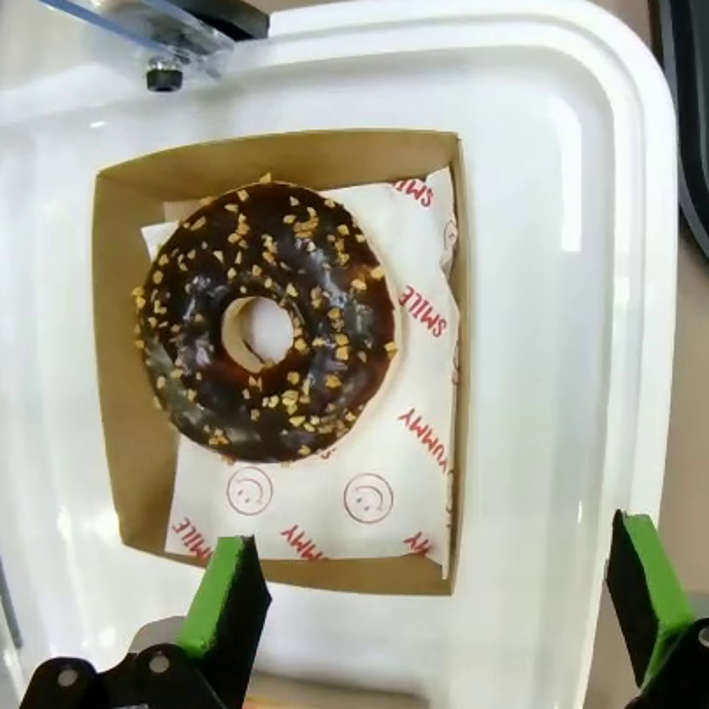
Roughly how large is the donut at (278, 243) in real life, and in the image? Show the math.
Actual size ≈ 8.9 cm
Opposite edges: (220, 197), (313, 454)
Size in the image = √((313 - 220)² + (454 - 197)²) = 273 px
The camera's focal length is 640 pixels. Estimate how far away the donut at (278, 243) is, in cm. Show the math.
Distance = focal length · actual size / size in the image = 640 · 8.9 / 273 = 20.9 cm
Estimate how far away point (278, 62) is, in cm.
19.7
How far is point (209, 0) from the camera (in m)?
0.164
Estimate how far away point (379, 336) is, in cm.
19.1
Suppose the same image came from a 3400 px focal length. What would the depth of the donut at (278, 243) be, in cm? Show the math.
Distance = focal length · actual size / size in the image = 3400 · 8.9 / 273 = 110.8 cm
